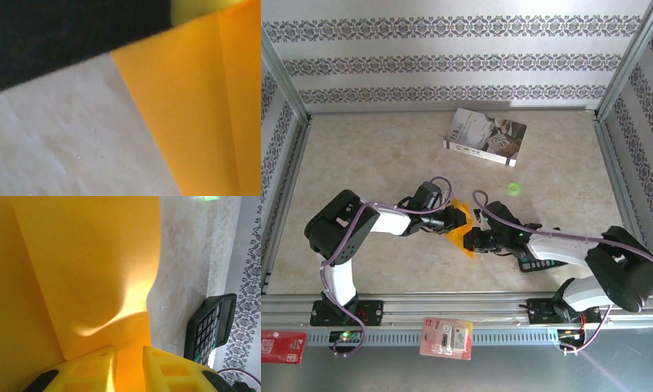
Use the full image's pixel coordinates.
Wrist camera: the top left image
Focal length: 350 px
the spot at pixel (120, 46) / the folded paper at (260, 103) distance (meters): 0.06
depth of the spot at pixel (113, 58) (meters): 0.14
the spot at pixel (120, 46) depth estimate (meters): 0.06
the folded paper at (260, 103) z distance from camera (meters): 0.10
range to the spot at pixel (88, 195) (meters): 0.16
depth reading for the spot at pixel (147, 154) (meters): 0.14
